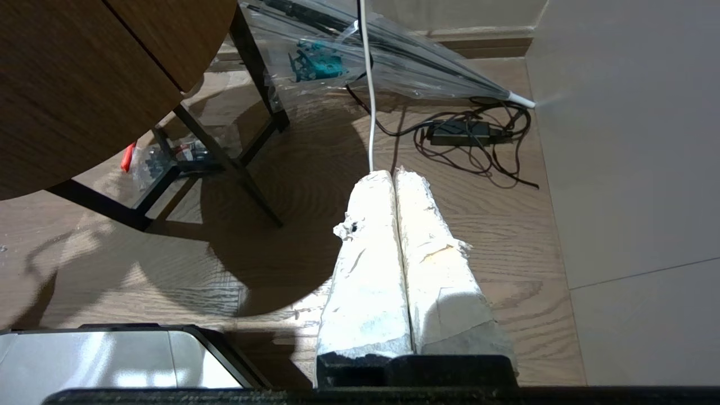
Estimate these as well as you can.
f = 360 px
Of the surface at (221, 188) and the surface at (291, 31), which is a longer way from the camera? the surface at (221, 188)
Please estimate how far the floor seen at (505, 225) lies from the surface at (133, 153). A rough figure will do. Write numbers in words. seventy-eight centimetres
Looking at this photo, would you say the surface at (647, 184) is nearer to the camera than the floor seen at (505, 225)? yes
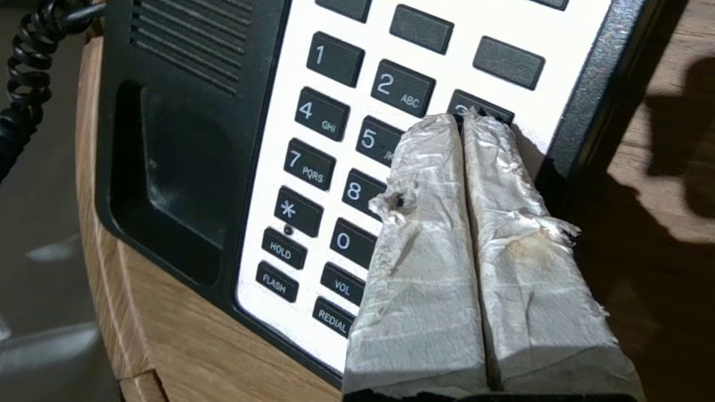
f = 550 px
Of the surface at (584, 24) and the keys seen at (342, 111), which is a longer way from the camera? the keys seen at (342, 111)
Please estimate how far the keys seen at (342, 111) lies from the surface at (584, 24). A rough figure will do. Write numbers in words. six centimetres
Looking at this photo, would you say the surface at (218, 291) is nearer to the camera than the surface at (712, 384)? no
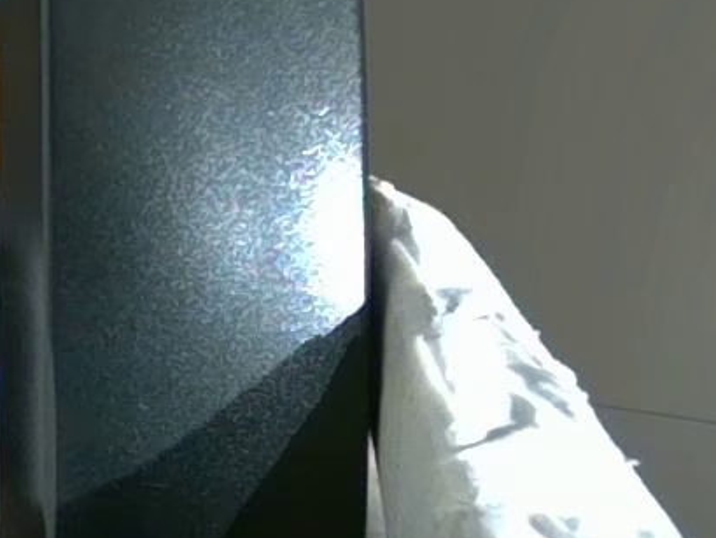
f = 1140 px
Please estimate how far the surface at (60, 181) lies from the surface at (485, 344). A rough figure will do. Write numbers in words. four centimetres
